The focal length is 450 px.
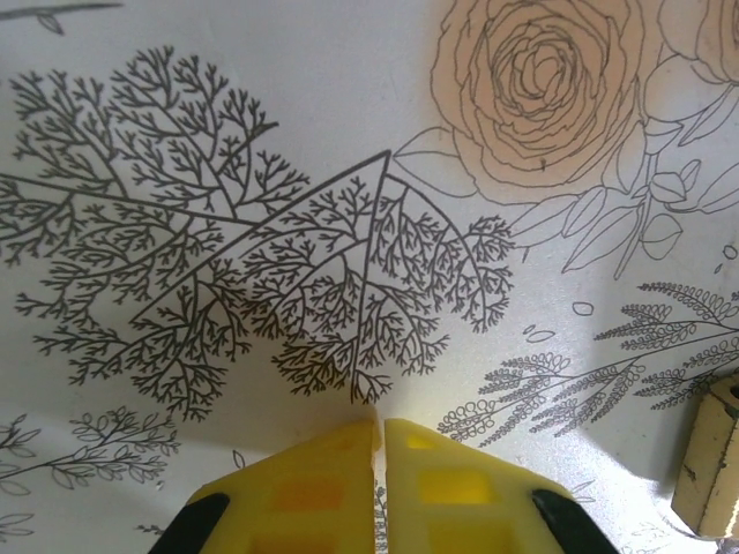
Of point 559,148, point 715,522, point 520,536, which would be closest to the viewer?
point 520,536

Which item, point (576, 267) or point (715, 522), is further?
point (715, 522)

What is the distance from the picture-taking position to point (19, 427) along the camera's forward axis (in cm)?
7.6

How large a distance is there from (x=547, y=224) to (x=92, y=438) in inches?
3.58

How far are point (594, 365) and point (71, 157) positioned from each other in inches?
4.11

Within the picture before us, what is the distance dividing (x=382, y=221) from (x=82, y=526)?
8.3 cm

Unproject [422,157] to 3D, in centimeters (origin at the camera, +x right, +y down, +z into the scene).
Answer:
(0.8, -2.0, 7.3)

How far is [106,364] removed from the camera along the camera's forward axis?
0.075 m

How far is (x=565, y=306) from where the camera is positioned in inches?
3.56

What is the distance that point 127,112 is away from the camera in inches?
2.44

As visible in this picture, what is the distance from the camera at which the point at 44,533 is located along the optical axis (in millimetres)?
85

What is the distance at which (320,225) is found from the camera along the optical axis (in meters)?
0.074

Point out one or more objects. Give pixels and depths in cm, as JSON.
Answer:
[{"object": "table", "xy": [288, 92], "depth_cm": 6.5}]

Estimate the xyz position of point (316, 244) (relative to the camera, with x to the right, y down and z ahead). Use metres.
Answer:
(-0.009, -0.006, 0.075)

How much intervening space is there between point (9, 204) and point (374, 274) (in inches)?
2.17

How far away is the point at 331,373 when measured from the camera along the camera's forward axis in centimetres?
8.5

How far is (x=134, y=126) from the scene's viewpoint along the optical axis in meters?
0.063

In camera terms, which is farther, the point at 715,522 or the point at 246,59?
the point at 715,522
